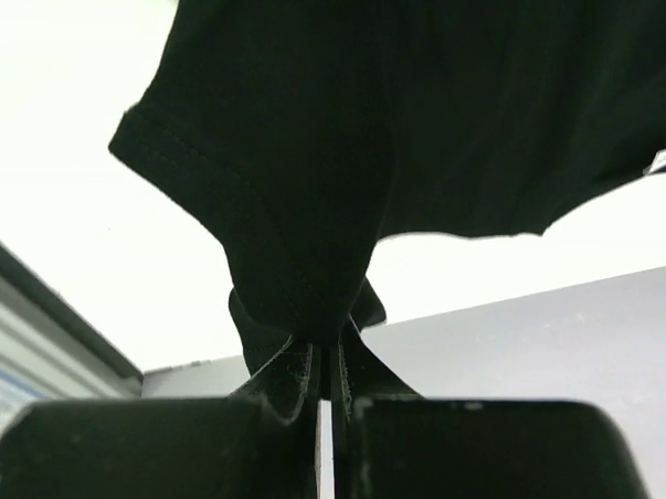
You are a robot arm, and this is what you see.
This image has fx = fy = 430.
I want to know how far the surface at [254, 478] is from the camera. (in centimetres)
3.3 centimetres
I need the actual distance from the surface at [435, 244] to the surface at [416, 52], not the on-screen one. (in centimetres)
15.8 centimetres
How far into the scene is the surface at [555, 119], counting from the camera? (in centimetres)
24.4 centimetres
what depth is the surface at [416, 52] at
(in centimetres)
20.7 centimetres
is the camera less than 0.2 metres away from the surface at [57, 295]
No
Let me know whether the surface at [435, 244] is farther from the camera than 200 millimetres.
Yes
